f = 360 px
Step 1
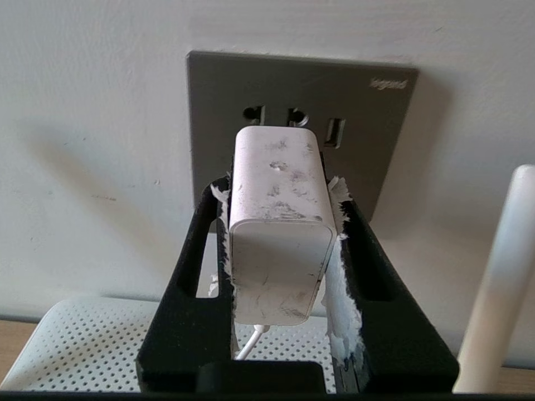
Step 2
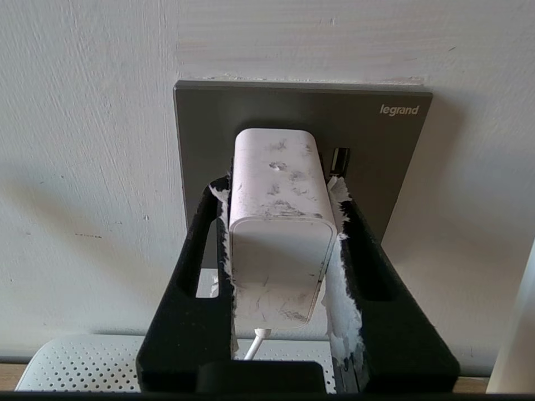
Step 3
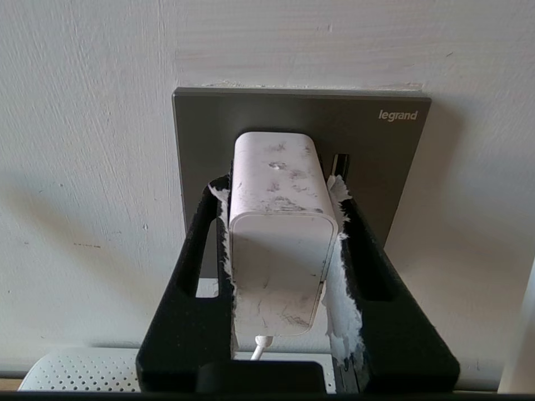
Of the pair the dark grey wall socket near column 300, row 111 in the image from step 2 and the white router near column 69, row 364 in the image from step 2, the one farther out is the white router.
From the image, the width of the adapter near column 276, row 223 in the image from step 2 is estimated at 30 millimeters.
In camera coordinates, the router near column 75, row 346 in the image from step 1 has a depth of 216 millimeters.
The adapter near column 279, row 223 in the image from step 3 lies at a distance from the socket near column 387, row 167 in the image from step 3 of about 70 millimeters.
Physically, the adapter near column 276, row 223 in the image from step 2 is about 72 millimeters in length.
